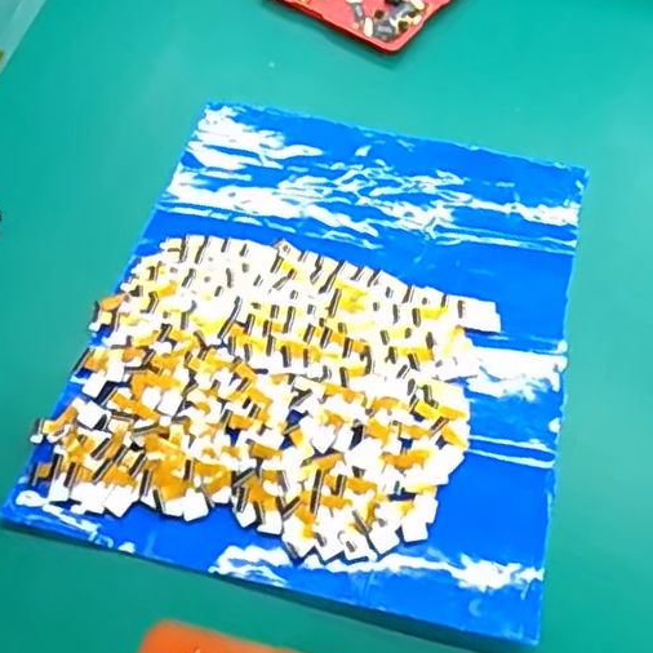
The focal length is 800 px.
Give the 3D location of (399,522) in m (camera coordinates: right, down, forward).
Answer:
(0.027, 0.071, 0.292)

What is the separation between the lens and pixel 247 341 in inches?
13.14

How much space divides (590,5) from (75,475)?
0.38 m

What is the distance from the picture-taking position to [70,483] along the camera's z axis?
0.30 metres

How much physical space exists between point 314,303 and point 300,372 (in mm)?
34

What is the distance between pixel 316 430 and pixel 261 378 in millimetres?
32

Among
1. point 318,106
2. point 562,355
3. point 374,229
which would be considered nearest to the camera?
point 562,355

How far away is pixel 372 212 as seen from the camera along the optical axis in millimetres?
376

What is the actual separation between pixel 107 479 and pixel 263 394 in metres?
0.07

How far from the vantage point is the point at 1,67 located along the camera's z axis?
43.0 cm

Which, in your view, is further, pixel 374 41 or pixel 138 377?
pixel 374 41

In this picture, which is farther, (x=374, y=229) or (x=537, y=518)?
(x=374, y=229)

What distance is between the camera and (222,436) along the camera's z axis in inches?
12.26

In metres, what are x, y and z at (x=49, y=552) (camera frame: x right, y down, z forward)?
(-0.100, 0.082, 0.291)

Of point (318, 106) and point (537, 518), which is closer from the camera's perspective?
point (537, 518)

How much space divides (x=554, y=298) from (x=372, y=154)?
0.12 m

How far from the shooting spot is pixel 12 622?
280 mm

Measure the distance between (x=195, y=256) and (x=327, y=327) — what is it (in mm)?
70

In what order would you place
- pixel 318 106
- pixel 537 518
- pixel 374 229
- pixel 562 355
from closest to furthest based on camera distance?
1. pixel 537 518
2. pixel 562 355
3. pixel 374 229
4. pixel 318 106

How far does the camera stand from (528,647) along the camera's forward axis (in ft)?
0.87

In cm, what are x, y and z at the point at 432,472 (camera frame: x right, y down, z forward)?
(4.0, 5.6, 30.2)

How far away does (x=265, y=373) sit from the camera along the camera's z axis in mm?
326

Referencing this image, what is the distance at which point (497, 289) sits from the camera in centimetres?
34.9
